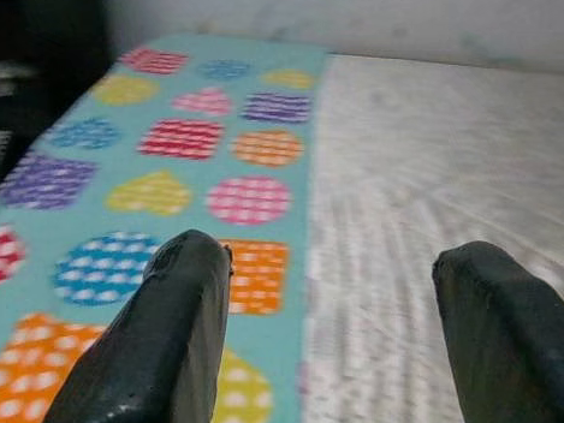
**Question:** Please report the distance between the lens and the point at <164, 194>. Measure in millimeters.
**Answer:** Depth: 773 mm.

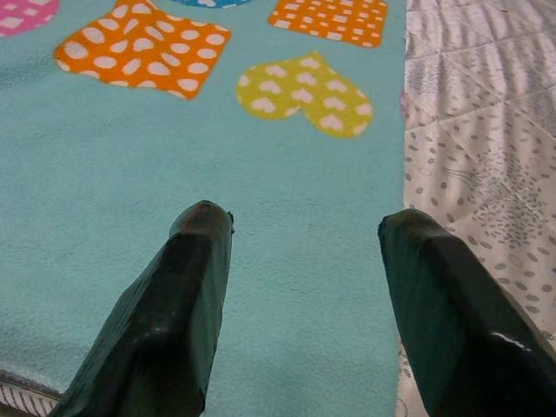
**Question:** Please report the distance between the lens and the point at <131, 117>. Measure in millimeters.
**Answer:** Depth: 286 mm.

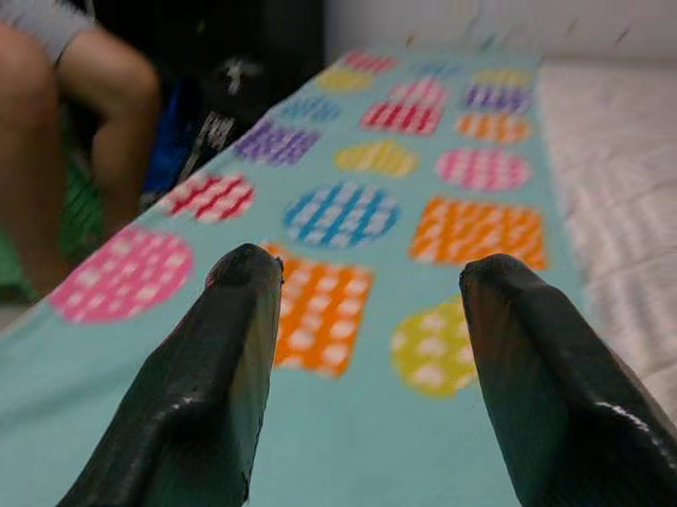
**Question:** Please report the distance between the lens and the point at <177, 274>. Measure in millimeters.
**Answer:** Depth: 419 mm.

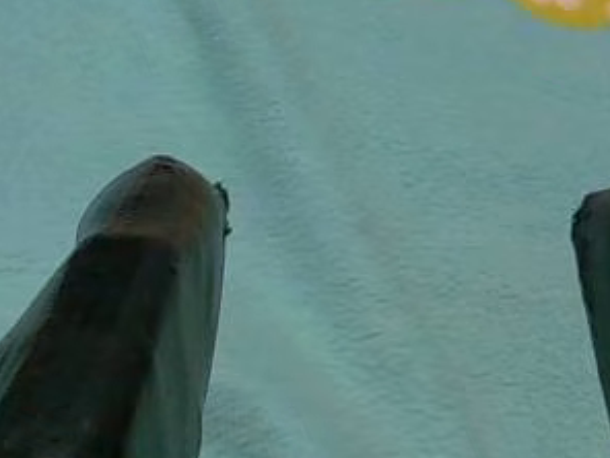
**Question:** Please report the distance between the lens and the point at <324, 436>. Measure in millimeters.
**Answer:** Depth: 213 mm.

